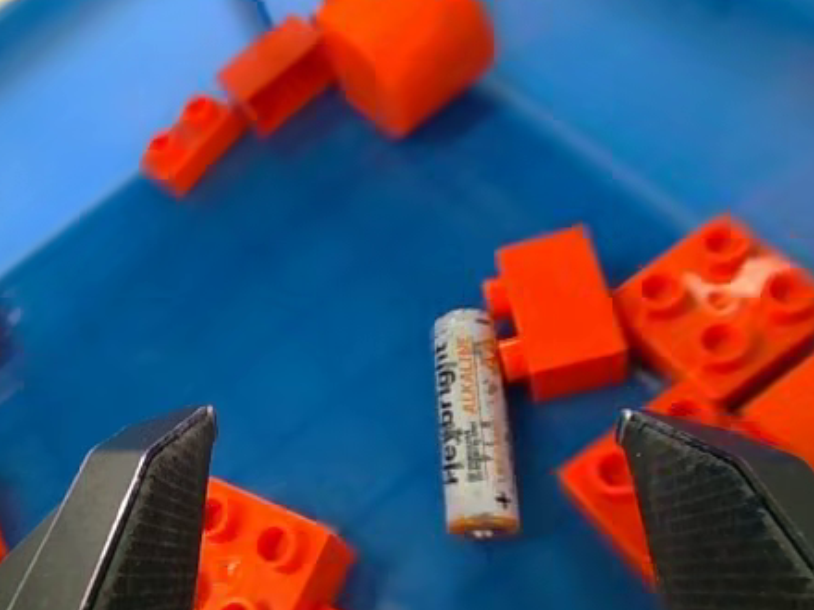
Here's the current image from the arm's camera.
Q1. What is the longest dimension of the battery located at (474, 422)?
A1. 0.050 m.

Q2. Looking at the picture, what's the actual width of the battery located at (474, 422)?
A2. 0.014 m.

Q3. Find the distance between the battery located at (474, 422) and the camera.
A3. 0.150 m.

